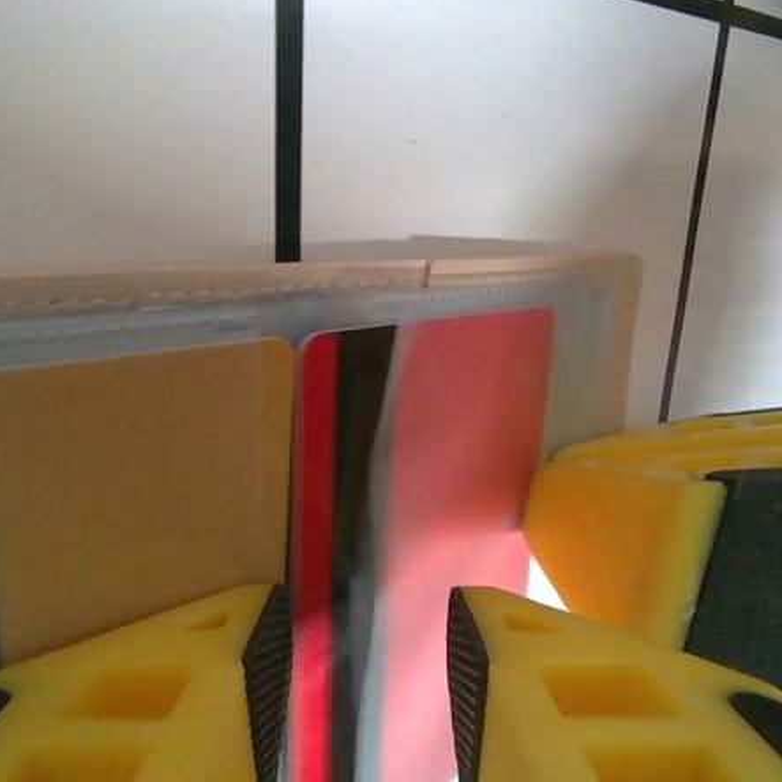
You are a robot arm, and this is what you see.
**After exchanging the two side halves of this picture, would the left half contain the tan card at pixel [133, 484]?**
no

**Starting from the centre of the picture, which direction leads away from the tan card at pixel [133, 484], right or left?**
right

